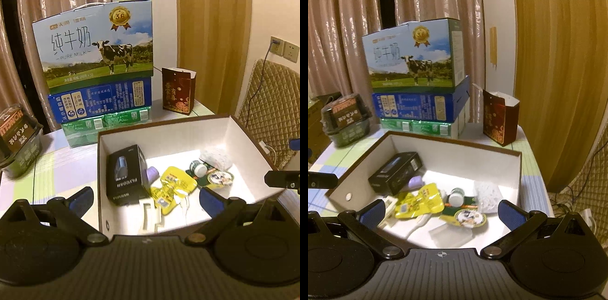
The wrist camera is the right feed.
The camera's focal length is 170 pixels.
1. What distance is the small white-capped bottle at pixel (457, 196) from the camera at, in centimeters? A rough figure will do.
36 cm
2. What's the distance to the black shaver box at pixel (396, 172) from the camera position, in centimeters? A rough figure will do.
39 cm
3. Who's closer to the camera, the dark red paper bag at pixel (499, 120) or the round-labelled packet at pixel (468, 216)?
the round-labelled packet
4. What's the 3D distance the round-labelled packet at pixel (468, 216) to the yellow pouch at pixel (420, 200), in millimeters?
115 mm
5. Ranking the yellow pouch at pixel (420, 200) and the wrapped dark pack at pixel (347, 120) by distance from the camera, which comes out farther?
the wrapped dark pack
